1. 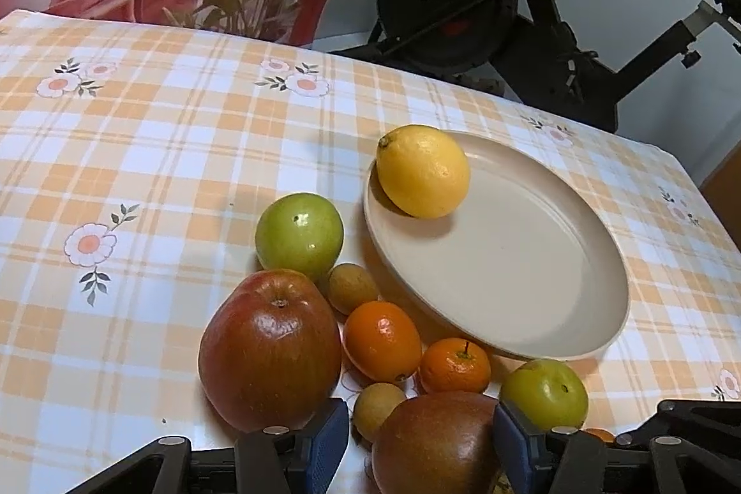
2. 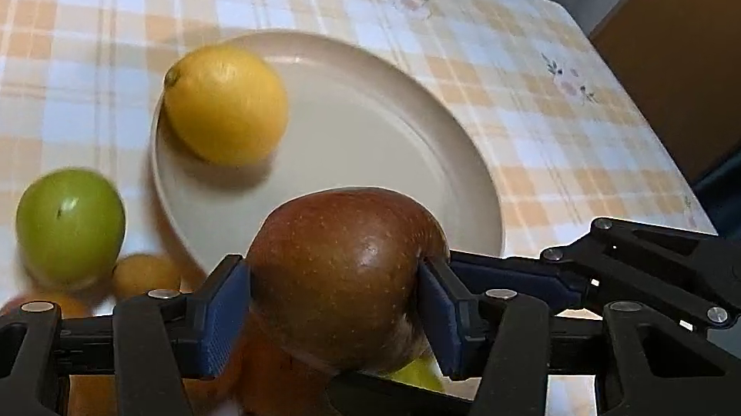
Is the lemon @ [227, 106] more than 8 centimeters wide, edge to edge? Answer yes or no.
No.
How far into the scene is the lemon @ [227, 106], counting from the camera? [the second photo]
It's 25.3 centimeters away.
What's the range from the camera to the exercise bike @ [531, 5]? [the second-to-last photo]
Its depth is about 107.0 centimeters.
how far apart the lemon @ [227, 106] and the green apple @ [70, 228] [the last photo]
Looks like 8.9 centimeters.
